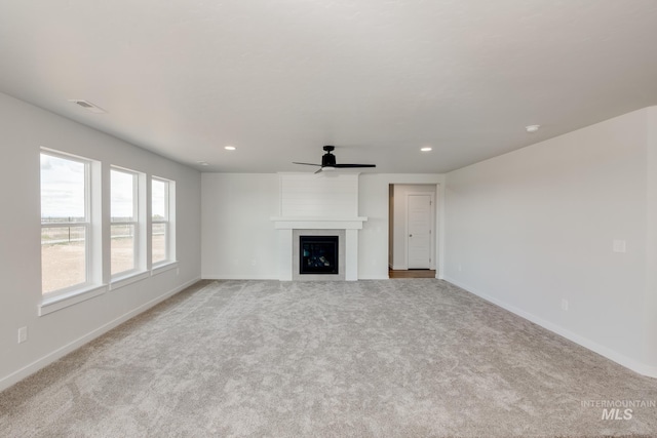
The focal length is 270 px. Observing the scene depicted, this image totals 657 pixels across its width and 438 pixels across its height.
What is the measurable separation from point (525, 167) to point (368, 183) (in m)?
2.96

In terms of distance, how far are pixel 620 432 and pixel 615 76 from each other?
92.5 inches

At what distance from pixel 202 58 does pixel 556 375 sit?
12.1ft

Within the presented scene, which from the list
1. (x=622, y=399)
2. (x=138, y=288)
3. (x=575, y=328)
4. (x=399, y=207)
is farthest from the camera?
(x=399, y=207)

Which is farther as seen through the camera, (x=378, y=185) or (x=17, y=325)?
(x=378, y=185)

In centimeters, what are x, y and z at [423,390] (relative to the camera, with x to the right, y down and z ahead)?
(76, 138, 215)

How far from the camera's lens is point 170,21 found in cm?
130

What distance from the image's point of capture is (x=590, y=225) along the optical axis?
2.86 m

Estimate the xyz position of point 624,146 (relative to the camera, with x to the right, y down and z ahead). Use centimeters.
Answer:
(282, -69, 255)

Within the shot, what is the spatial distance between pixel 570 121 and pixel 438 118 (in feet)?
4.48

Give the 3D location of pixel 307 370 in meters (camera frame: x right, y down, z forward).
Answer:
(-0.19, 1.38, 2.42)

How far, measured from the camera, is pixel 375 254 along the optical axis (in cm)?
605

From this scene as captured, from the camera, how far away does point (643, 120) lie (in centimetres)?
240

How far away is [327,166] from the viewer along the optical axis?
3629 mm

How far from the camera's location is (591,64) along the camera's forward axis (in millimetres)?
1672

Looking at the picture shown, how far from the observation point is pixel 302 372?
239 centimetres

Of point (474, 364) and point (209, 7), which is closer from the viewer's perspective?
point (209, 7)

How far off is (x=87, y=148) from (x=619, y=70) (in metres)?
4.70

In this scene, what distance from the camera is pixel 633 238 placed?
248 centimetres

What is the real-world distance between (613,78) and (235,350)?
3869 mm

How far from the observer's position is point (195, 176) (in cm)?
562

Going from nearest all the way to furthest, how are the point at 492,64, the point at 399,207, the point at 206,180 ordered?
the point at 492,64
the point at 206,180
the point at 399,207

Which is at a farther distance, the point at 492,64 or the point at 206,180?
the point at 206,180
